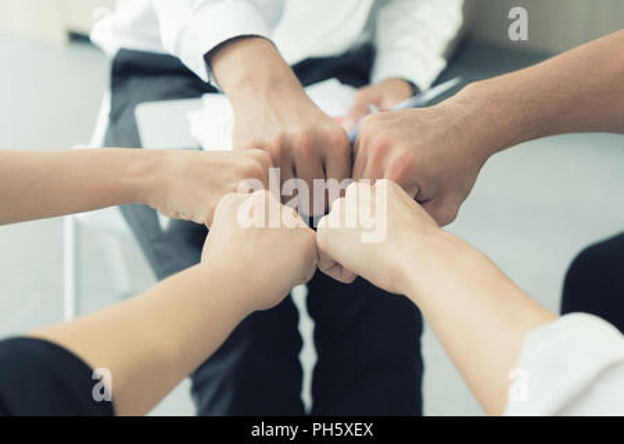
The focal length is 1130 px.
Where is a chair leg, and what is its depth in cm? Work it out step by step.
Pixel: (71, 267)
Edge pixels: (71, 217), (71, 318)
Apparent size = 318 - 217 = 101 px
Actual size: about 18.0 cm
Depth = focal length * actual size / apparent size = 1130 * 18.0 / 101 = 201.4 cm
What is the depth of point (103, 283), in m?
2.380
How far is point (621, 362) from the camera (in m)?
1.048
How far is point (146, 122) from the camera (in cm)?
169.8
